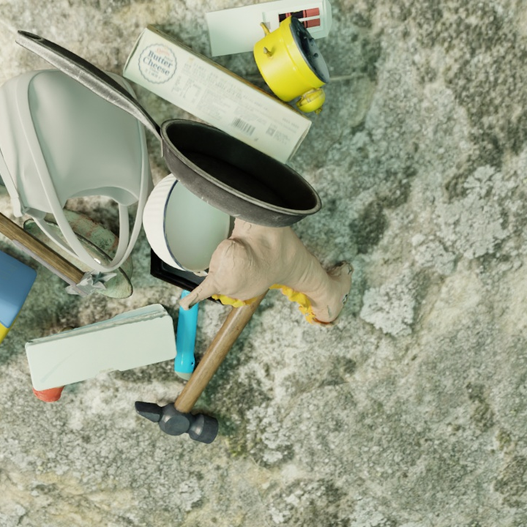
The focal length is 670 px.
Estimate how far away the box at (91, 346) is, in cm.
89.9
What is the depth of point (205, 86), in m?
0.73
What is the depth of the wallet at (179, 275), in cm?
86.0
